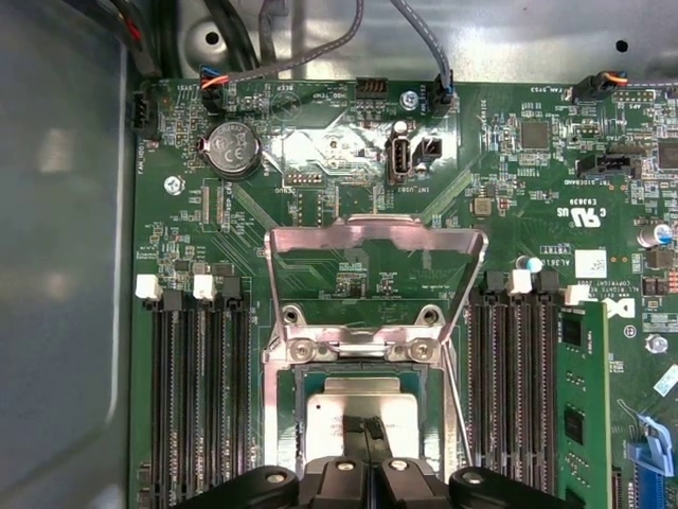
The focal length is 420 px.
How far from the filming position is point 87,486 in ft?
0.46

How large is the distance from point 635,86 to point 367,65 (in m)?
0.11

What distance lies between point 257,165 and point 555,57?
0.469 ft

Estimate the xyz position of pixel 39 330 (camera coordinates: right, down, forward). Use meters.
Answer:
(-0.085, 0.020, 0.117)

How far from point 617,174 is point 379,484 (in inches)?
6.05

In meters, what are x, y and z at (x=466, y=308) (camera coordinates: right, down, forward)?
(0.051, 0.019, 0.166)

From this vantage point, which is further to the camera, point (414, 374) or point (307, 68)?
point (307, 68)

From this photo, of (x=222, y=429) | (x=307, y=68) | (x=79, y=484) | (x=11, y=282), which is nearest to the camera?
(x=11, y=282)

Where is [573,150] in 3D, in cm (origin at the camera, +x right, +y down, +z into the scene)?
(9.7, -4.5, 17.2)

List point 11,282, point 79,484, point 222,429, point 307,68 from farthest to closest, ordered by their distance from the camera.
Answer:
point 307,68, point 222,429, point 79,484, point 11,282

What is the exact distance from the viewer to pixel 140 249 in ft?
0.55

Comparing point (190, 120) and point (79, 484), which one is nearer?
point (79, 484)

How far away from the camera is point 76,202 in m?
0.13

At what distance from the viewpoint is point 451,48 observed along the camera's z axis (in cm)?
18.7

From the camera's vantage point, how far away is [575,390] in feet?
0.49

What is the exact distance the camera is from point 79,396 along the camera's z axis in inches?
5.35

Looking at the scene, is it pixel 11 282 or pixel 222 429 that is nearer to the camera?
pixel 11 282

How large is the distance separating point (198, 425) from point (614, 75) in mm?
205

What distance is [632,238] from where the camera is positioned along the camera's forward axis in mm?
171

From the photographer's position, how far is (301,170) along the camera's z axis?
16.9 centimetres

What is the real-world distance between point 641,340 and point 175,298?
0.604ft

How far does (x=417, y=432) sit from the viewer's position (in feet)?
0.52
